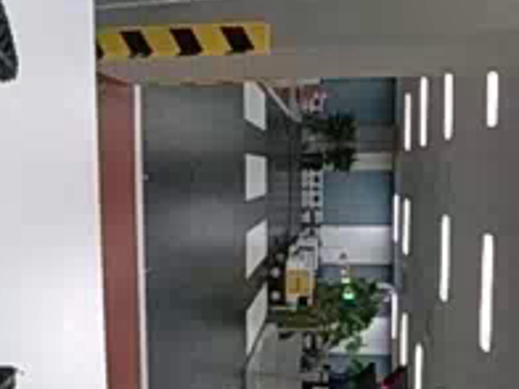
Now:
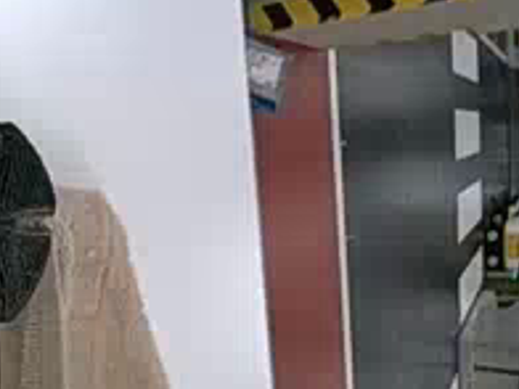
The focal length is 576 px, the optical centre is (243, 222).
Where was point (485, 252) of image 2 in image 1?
[269, 287]
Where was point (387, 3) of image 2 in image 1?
[195, 49]
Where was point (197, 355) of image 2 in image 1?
[43, 360]
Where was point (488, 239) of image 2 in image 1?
[272, 275]
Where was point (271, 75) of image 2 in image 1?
hidden
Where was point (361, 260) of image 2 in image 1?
[159, 292]
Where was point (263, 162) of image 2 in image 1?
hidden
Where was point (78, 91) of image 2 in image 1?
out of view
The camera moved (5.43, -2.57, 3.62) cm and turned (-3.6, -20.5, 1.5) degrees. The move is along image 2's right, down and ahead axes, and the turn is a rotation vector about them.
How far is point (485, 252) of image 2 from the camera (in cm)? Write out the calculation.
Same point in image 1: (269, 287)
Lens distortion: small
With the camera's turn undone = (269, 287) rotated by (3.6, 20.5, -1.5) degrees = (489, 251)
Shift in x = 489 - 485 = 4 px, too small to triangulate
Estimated depth ≈ 842.1 cm
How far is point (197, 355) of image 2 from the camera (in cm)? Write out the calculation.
Same point in image 1: (43, 360)
Lens distortion: small
With the camera's turn undone = (43, 360) rotated by (3.6, 20.5, -1.5) degrees = (261, 318)
Shift in x = 261 - 197 = 64 px
Pixels from centre = 261 - 243 = 18 px
Depth = (focal length * move right - pixels from centre * move ahead) / shift = (576 * 5.43 - 18 * 3.62) / 64 = (3127.68 - 65.16) / 64 = 3062.52 / 64 = 47.9 cm
